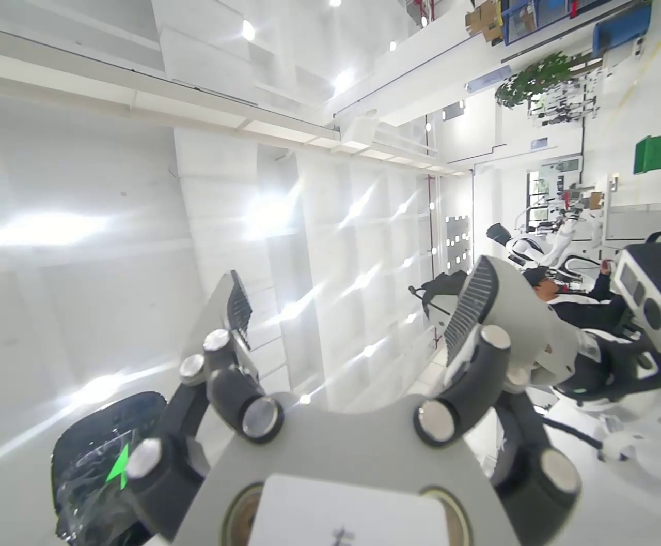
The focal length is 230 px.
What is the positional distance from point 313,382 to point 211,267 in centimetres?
315.7

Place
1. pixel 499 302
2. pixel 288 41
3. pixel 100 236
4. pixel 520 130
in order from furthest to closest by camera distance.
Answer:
pixel 520 130 → pixel 288 41 → pixel 100 236 → pixel 499 302

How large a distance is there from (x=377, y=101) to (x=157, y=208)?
9.745 ft

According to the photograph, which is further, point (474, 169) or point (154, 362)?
point (474, 169)

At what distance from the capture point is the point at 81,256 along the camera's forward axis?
7.400 ft

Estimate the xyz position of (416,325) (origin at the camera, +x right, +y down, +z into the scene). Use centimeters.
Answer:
(202.2, 215.1, 696.8)

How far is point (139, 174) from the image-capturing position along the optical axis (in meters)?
2.602

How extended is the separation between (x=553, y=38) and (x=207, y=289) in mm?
4340

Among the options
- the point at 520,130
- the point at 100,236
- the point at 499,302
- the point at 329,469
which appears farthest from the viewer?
the point at 520,130

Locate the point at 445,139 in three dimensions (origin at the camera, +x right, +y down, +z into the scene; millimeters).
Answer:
(2896, -3504, 6946)

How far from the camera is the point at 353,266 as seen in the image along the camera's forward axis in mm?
5274

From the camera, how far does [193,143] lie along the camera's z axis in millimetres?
2658

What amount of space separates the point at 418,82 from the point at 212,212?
2852mm

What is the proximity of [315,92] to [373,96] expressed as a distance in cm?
211.2

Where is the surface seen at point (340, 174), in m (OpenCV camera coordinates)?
(-0.212, -1.734, 4.956)

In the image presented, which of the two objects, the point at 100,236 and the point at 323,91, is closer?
the point at 100,236

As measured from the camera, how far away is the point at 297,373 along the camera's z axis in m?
4.628

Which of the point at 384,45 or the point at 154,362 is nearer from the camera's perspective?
the point at 154,362

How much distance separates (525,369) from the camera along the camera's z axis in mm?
83

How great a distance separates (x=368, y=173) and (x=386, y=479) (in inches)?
226.76

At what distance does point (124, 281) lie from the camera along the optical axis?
2.539 m

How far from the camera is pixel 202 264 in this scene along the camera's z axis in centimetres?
282.9

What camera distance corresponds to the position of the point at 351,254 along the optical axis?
5.211 metres
